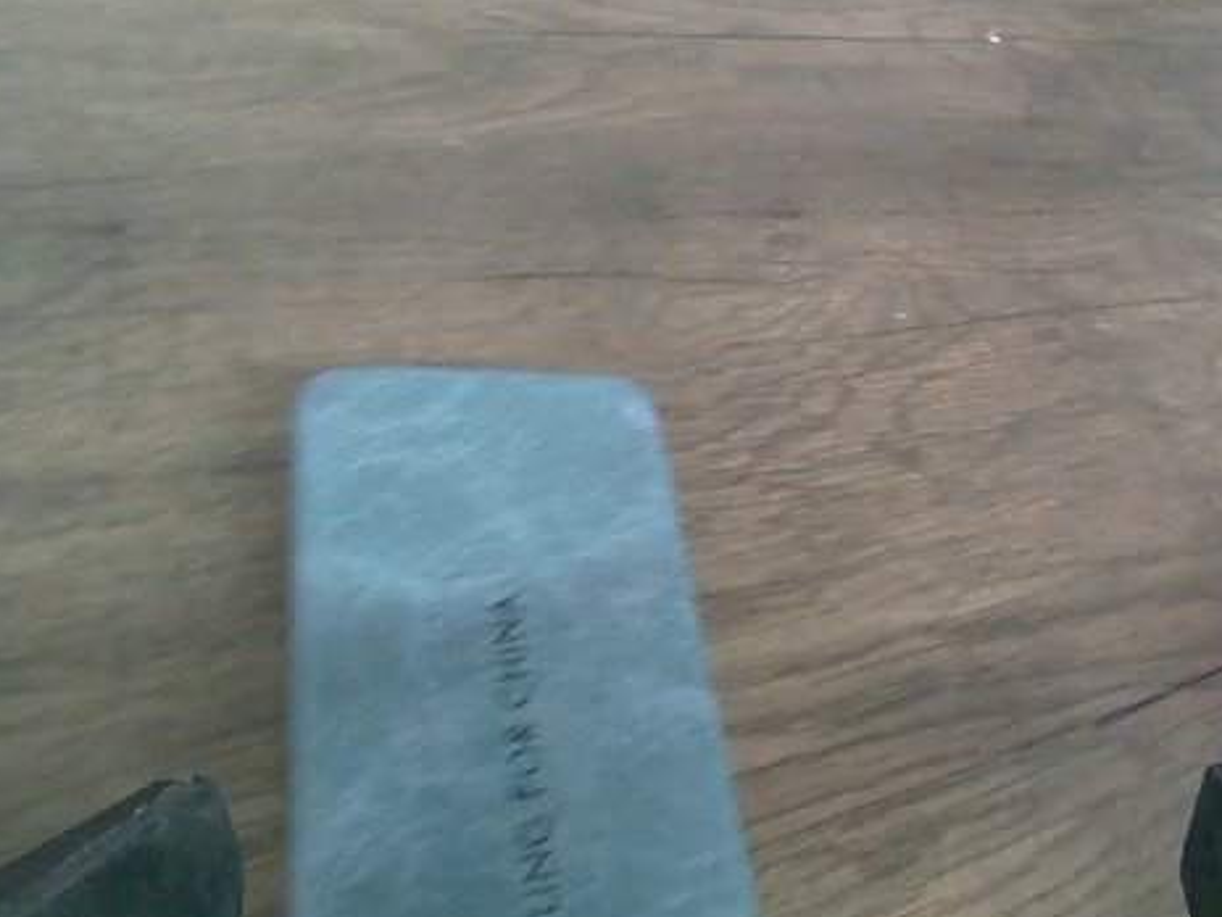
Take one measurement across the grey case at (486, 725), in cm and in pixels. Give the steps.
Real size: about 6.5 cm
Endpoints: (291, 725), (720, 725)
Size in pixels = 720 - 291 = 429 px
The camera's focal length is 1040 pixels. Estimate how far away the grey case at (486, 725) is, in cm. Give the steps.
Distance = focal length * real size / size in pixels = 1040 * 6.5 / 429 = 15.8 cm
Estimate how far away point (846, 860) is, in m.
0.20
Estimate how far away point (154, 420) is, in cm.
19.9
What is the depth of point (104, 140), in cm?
23.0
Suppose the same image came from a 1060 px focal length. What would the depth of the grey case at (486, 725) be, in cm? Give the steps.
Distance = focal length * real size / size in pixels = 1060 * 6.5 / 429 = 16.1 cm
